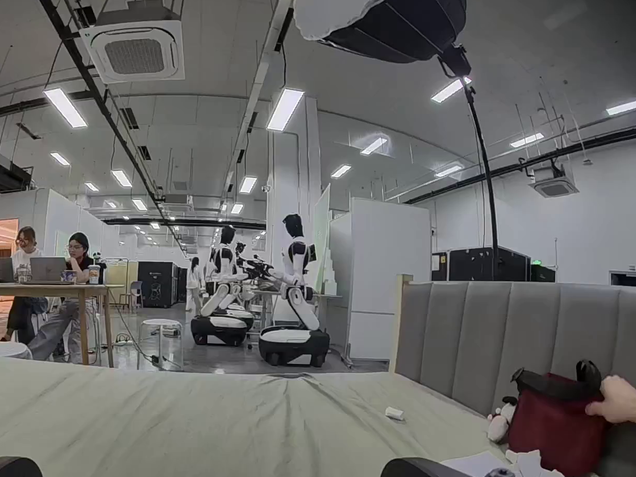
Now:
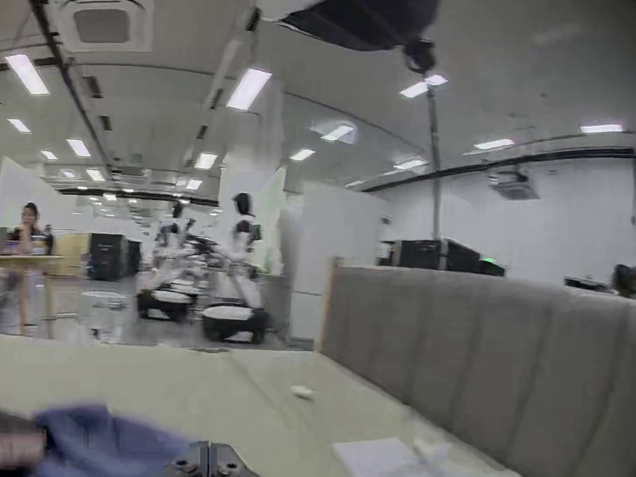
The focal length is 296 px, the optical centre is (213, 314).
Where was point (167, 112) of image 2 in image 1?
[205, 139]
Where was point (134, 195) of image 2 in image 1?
[178, 222]
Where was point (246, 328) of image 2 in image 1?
[306, 351]
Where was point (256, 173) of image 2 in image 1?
[300, 193]
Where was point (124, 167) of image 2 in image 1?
[166, 195]
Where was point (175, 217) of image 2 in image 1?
[223, 242]
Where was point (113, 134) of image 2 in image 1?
[153, 163]
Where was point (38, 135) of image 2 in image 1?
[80, 168]
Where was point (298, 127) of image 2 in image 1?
[335, 143]
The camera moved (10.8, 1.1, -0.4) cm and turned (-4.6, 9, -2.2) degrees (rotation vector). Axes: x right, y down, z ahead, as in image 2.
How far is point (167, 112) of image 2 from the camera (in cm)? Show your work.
Match in image 1: (205, 139)
Lens distortion: too large to triangulate
Depth by eye: about 673.7 cm
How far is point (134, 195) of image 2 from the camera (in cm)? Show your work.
Match in image 1: (178, 222)
Lens distortion: too large to triangulate
Depth by eye: about 804.1 cm
